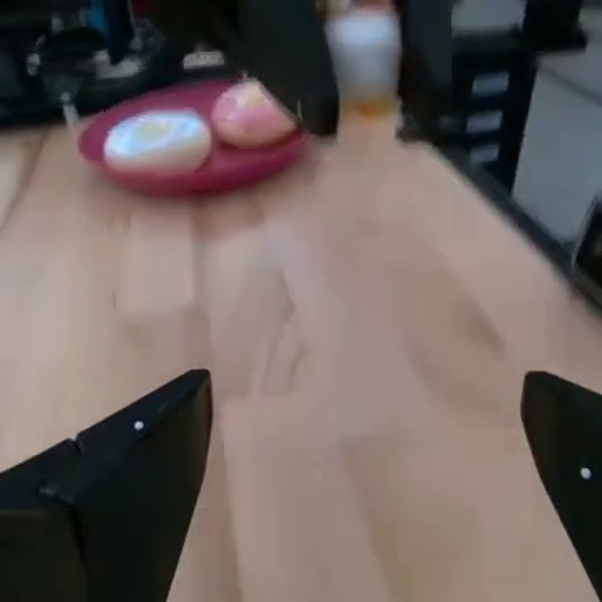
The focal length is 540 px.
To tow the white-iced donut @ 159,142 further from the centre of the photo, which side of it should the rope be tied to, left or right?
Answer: left
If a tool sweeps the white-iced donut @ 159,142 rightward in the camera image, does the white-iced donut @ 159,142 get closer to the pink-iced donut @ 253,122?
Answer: yes
